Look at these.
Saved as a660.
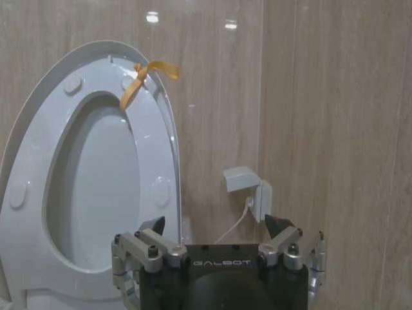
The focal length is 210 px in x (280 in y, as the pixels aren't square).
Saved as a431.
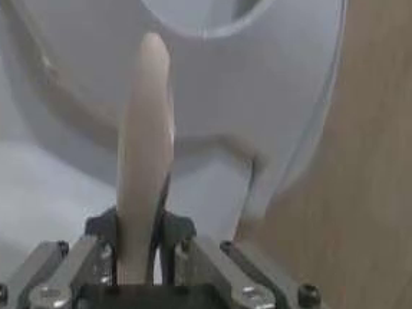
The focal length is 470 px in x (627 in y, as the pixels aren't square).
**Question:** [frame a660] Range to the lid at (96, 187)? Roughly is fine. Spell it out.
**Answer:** five hundred one millimetres

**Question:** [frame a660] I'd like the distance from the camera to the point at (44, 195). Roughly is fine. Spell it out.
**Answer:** four hundred thirty-six millimetres

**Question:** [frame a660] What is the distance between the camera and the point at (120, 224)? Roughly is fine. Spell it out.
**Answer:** four hundred ninety-seven millimetres

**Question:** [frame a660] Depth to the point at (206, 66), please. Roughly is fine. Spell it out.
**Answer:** seven hundred sixty-five millimetres

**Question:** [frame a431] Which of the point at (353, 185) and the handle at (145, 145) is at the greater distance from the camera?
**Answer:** the point at (353, 185)

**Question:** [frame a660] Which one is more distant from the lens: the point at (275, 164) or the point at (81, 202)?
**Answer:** the point at (275, 164)

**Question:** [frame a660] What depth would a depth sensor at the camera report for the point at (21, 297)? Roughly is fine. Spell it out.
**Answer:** four hundred fifteen millimetres

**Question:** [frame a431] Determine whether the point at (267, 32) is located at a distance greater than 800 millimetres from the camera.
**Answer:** no

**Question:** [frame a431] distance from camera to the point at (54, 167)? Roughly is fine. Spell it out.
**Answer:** three hundred fifty-one millimetres

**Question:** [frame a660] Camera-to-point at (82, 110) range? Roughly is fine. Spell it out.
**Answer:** four hundred eighty-seven millimetres

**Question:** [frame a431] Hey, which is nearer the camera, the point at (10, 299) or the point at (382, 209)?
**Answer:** the point at (10, 299)

